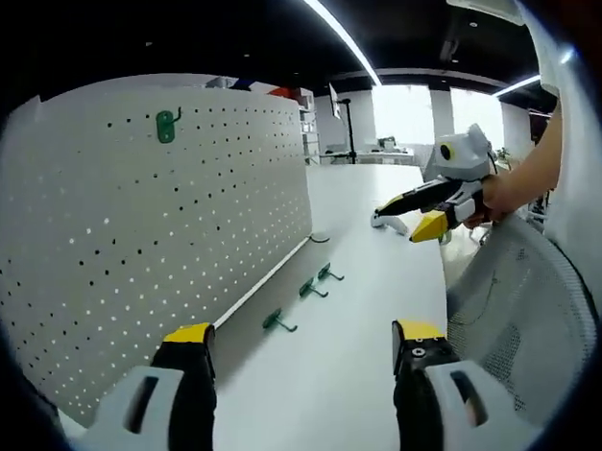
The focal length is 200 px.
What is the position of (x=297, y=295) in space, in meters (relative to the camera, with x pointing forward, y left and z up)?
(0.359, 0.007, -0.128)

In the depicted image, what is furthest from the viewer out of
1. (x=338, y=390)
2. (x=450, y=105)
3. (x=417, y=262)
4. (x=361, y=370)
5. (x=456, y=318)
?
(x=450, y=105)

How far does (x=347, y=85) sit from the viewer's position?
4405 mm

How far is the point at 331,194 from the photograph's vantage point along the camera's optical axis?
0.956 m

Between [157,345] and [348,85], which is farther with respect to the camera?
[348,85]

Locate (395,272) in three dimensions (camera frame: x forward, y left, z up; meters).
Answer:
(0.374, -0.191, -0.096)

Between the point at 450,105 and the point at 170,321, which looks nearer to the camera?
the point at 170,321

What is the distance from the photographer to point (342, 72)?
3798mm

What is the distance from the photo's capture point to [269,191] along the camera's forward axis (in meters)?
0.394

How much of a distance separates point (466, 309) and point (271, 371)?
319 mm

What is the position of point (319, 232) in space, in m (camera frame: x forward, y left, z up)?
(0.589, -0.053, -0.021)

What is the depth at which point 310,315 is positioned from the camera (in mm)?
310

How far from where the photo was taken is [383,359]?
20.9 centimetres

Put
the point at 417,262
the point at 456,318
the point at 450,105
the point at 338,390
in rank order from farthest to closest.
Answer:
the point at 450,105, the point at 417,262, the point at 456,318, the point at 338,390

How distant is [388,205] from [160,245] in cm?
32.6

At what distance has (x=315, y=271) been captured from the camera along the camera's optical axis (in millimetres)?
422

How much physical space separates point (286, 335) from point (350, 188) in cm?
88.3

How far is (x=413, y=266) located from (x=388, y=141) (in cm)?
374.6

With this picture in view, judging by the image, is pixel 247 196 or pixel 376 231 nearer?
pixel 247 196

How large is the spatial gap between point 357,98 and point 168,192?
5776 mm

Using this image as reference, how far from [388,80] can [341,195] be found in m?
5.157

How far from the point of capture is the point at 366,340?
0.809ft

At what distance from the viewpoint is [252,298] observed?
362 millimetres
